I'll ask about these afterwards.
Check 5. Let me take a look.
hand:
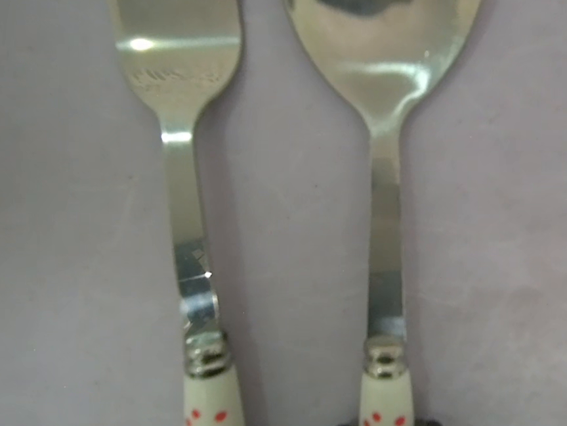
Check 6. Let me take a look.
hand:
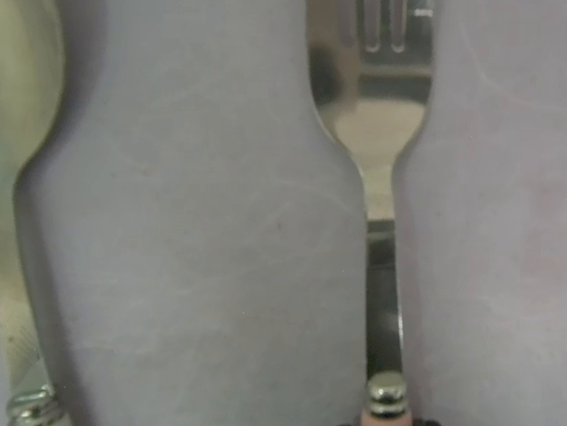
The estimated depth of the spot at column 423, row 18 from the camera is 7 centimetres.
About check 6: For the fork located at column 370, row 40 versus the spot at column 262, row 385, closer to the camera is the fork located at column 370, row 40.
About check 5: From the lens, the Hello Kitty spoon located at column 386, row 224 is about 8 centimetres away.
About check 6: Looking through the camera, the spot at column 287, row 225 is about 9 centimetres away.
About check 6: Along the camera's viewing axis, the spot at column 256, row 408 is 10 centimetres out.
